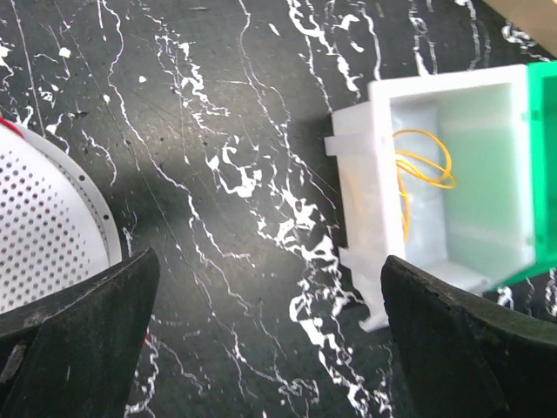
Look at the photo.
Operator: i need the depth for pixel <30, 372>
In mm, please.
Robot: 70 mm.
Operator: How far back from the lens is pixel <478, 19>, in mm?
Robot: 332 mm.
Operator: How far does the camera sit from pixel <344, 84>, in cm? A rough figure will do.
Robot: 30 cm.
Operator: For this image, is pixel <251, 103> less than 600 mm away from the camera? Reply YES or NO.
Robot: YES.
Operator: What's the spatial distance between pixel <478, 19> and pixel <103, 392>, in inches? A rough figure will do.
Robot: 15 in.
